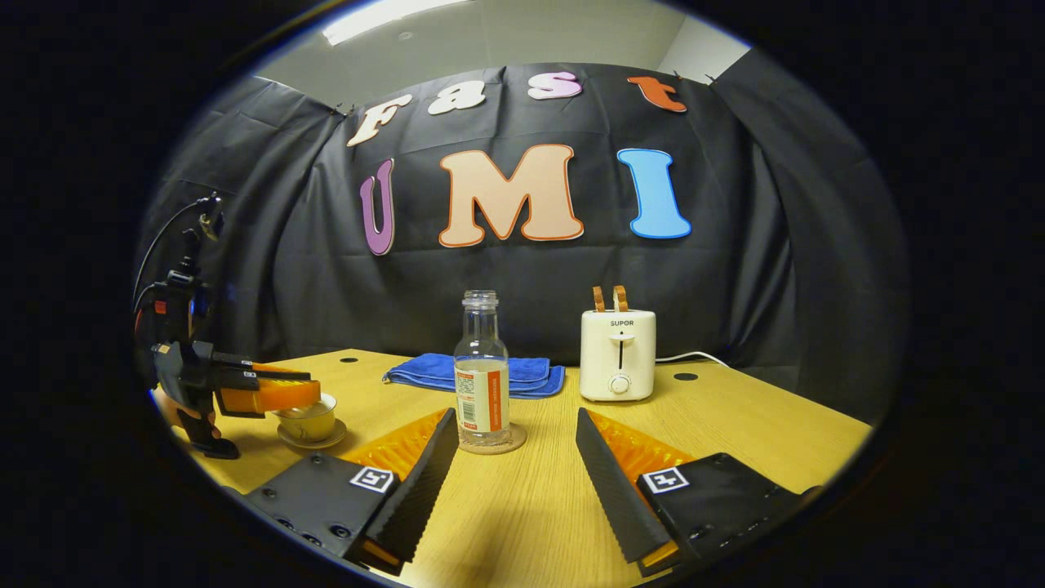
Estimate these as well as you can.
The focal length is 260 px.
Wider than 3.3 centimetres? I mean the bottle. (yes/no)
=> yes
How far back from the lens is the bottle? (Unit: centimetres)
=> 25.6 centimetres
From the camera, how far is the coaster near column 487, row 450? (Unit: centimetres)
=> 24.2 centimetres
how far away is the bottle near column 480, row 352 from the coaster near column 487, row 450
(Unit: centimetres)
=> 12.8 centimetres
